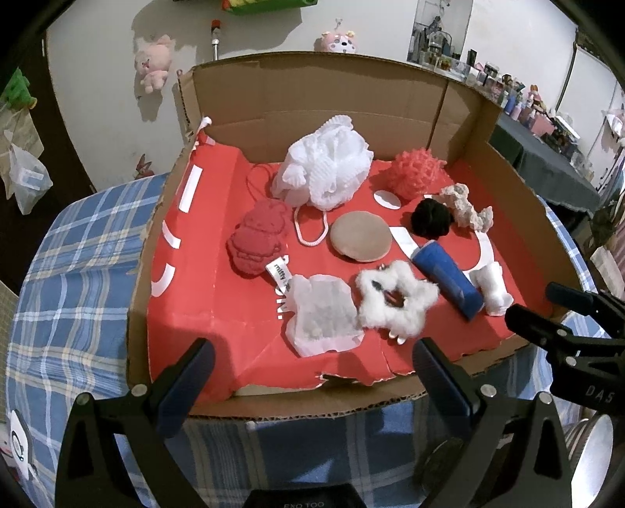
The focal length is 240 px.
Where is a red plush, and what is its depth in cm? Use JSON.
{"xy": [258, 242], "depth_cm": 16.8}
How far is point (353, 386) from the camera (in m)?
0.129
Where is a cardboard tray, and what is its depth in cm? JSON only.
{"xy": [137, 313], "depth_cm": 10.1}
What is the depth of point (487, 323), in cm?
17.0
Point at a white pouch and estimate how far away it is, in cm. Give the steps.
Location: (322, 313)
Edge pixels: (316, 275), (327, 352)
Size in pixels = sqrt((327 - 316)**2 + (352 - 275)**2) = 78 px
Real size ~ 5.4 cm
Depth = focal length * real size / size in pixels = 240 * 5.4 / 78 = 16.6 cm
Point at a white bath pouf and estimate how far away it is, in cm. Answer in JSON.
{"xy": [324, 172], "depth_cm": 18.6}
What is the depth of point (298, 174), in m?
0.191
